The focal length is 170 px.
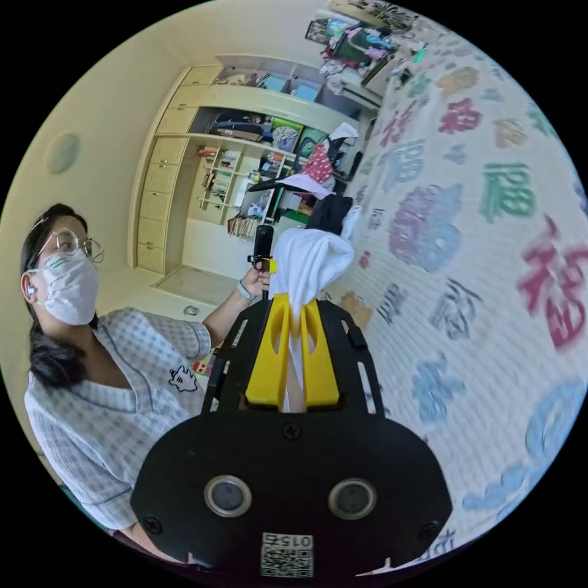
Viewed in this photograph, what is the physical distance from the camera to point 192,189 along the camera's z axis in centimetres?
214.3

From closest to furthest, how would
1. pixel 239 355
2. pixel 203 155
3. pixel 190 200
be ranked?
pixel 239 355, pixel 203 155, pixel 190 200

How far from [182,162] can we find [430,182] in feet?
8.812

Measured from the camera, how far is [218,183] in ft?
6.749

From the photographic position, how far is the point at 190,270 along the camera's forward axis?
275.6 cm

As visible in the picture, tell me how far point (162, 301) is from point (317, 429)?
2462 millimetres

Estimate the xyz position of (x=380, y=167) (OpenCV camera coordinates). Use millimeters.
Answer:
(274, -423, 417)

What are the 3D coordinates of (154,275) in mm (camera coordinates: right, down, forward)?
(-2230, -372, 2186)

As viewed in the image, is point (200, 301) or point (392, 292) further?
point (200, 301)

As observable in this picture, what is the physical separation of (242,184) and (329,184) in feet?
5.992

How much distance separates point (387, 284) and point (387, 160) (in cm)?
40.6

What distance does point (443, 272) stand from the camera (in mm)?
196

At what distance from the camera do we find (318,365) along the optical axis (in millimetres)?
70

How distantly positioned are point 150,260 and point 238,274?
1564 mm

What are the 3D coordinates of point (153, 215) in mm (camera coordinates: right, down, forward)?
(-2045, -1213, 1806)

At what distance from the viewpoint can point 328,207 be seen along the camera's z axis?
497 millimetres

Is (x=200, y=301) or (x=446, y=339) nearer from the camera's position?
(x=446, y=339)

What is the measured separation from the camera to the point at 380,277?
1.134 feet

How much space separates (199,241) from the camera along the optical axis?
261.9 centimetres

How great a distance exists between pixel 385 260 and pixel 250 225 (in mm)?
2115

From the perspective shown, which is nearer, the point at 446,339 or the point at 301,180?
the point at 446,339

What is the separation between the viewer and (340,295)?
0.511m

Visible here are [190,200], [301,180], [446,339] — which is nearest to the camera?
[446,339]
